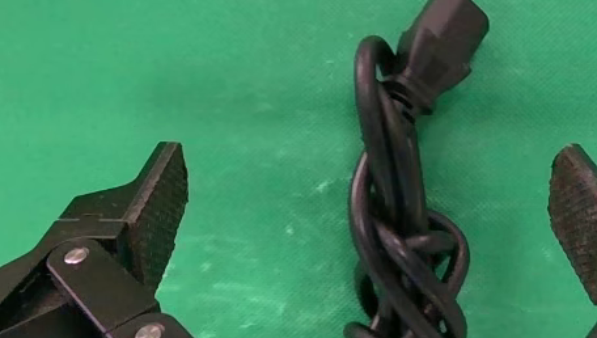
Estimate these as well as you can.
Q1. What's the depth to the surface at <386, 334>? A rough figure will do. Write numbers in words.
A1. eight inches

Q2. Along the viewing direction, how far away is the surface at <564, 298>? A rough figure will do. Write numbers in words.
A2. eight inches

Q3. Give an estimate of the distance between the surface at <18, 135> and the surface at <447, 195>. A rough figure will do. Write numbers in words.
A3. seven inches

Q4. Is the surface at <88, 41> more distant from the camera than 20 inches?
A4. nope

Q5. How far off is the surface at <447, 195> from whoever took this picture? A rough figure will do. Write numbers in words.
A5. nine inches

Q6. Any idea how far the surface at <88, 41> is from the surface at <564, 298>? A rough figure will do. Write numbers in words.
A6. eight inches

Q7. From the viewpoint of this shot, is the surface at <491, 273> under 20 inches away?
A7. yep

